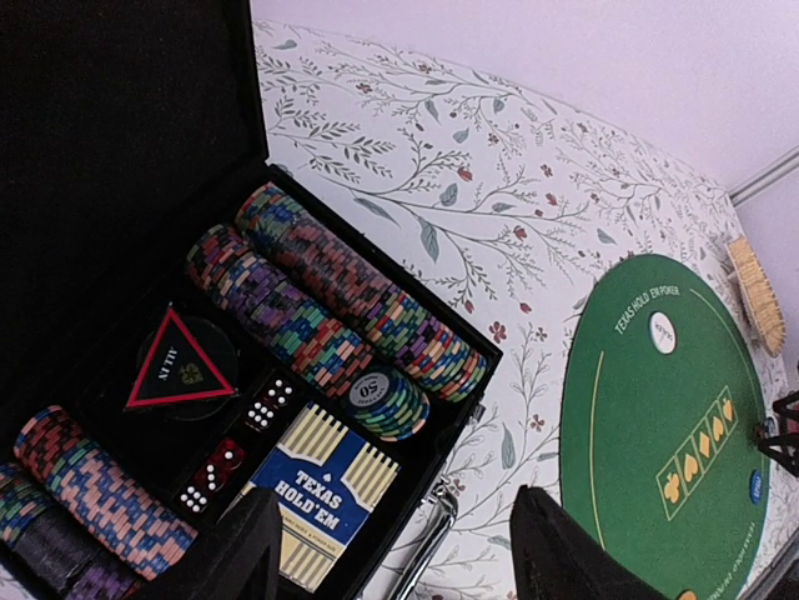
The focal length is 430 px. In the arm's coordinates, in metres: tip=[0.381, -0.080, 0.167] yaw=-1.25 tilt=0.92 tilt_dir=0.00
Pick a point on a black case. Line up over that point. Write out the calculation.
Black case: at (134, 143)
Spot straight below the gripper: (301, 484)
Offset right in the image ≈ -0.110 m
Offset up in the image ≈ 0.148 m
Image right, in the arm's axes = (cos(yaw), sin(yaw)) = (cos(-1.25), sin(-1.25)) = (0.315, -0.949)
Image up, in the arm's axes = (-sin(yaw), cos(yaw)) = (0.949, 0.315)
Move = offset right × image right + offset up × image up = -0.110 × (0.315, -0.949) + 0.148 × (0.949, 0.315) = (0.106, 0.151) m
New position = tip + move = (0.381, -0.080) + (0.106, 0.151) = (0.487, 0.071) m
Distance to move = √(0.106² + 0.151²) = 0.184 m
Already lined up (within 0.02 m)? 0.184 ≥ 0.02, so no
